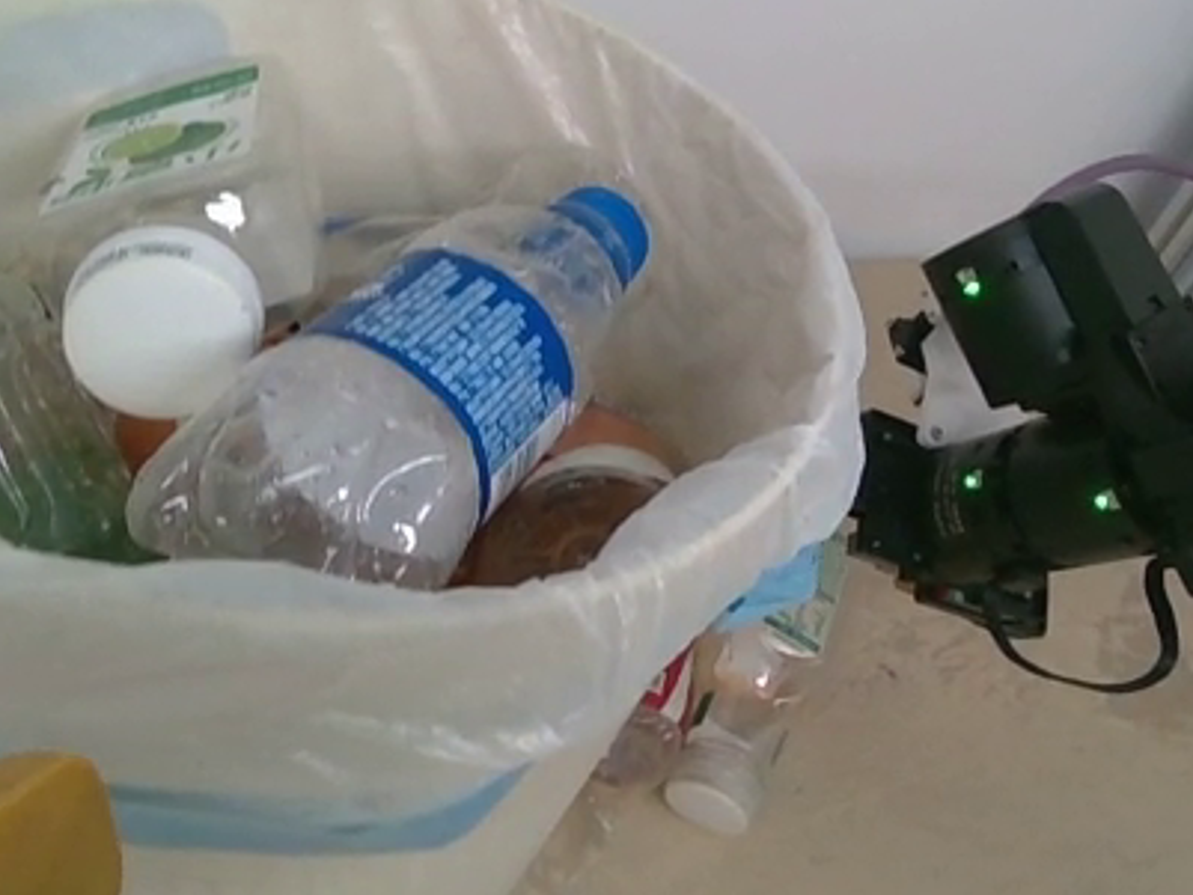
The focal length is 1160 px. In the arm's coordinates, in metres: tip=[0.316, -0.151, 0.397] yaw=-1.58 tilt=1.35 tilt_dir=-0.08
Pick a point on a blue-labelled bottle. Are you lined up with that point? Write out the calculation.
Blue-labelled bottle: at (391, 411)
Spot straight below the gripper: below the image
Offset right in the image ~ -0.033 m
Offset up in the image ~ 0.116 m
Image right, in the arm's axes = (cos(yaw), sin(yaw)) = (cos(-1.58), sin(-1.58)) = (-0.009, -1.000)
Image up, in the arm's axes = (-sin(yaw), cos(yaw)) = (1.000, -0.009)
Move = offset right * image right + offset up * image up = -0.033 * (-0.009, -1.000) + 0.116 * (1.000, -0.009) = (0.116, 0.032) m
New position = tip + move = (0.316, -0.151) + (0.116, 0.032) = (0.432, -0.119) m
Distance to move = sqrt(0.116**2 + 0.032**2) = 0.120 m
Lined up (within 0.02 m)? 0.120 >= 0.02, so no
